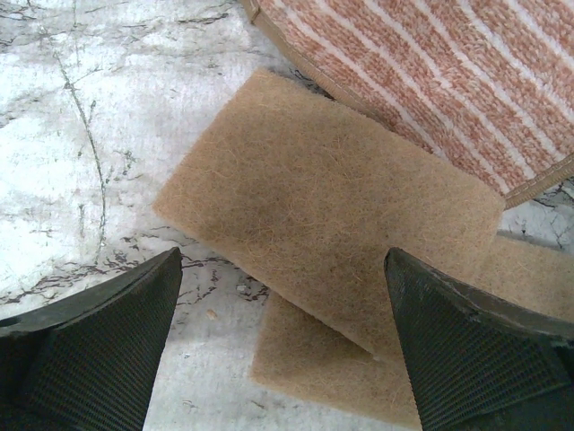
How far the fingers are from the striped cloth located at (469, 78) (mm)? Leave out the unit.

130

